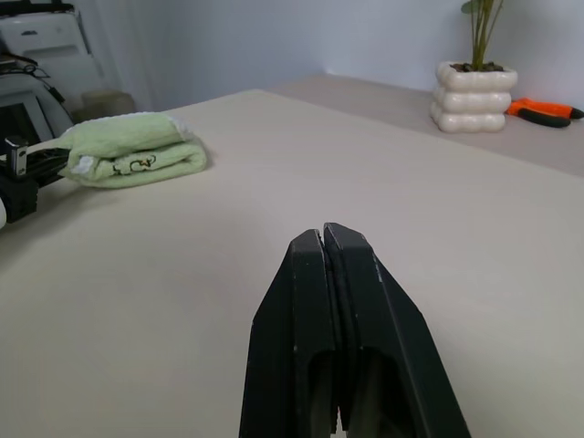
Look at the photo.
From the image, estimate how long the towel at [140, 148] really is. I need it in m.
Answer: 0.137 metres
